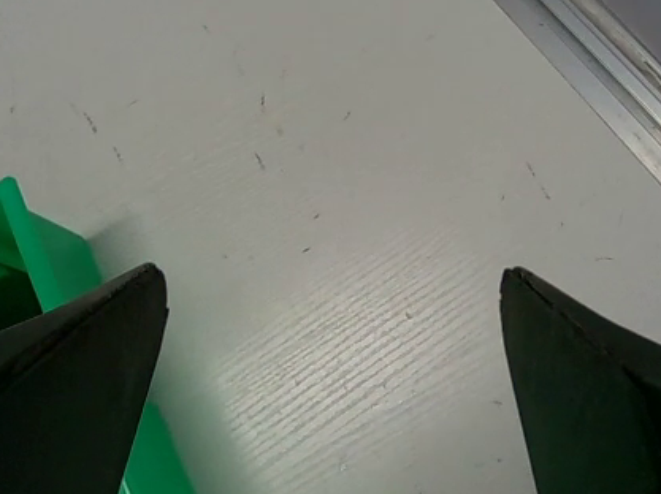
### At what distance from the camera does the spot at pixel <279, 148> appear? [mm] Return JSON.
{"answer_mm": 402}

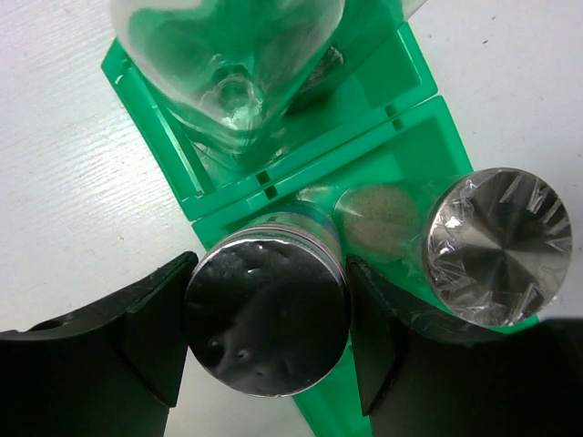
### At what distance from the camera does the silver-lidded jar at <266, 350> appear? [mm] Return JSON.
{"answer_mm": 112}

